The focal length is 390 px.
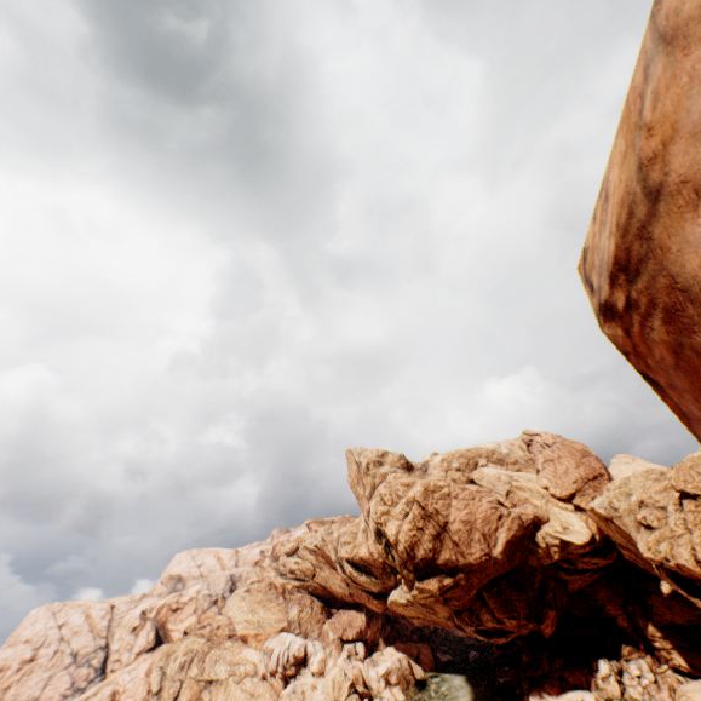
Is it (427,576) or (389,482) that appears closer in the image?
(427,576)

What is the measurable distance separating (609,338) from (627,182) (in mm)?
1545

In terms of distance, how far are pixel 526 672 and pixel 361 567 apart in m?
30.8

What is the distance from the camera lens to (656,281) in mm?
3032

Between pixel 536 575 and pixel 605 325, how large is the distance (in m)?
71.5

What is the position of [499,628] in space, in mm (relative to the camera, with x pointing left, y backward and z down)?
(-23521, -62311, 43939)

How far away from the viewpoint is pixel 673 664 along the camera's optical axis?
58.4m

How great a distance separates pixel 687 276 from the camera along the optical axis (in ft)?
8.82

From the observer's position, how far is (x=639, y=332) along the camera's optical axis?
3397 millimetres

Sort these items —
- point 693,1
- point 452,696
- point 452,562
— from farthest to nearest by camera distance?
point 452,696
point 452,562
point 693,1

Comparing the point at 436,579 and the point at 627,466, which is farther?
the point at 627,466

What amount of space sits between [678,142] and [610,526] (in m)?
67.6

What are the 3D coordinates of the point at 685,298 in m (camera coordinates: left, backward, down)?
(-2.33, -2.74, -0.36)

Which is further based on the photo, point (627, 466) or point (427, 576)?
point (627, 466)

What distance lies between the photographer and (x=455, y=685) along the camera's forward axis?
235ft

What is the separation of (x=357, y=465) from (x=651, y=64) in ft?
256

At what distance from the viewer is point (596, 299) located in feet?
14.0

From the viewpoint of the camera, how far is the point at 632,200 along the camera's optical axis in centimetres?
316

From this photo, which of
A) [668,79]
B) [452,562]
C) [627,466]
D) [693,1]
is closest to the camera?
[693,1]

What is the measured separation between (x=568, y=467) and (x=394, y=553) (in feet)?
108

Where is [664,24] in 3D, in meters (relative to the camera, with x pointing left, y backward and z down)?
(-2.01, -2.51, -2.09)

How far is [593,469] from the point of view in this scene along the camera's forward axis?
217ft

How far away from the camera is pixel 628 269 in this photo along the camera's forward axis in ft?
11.1
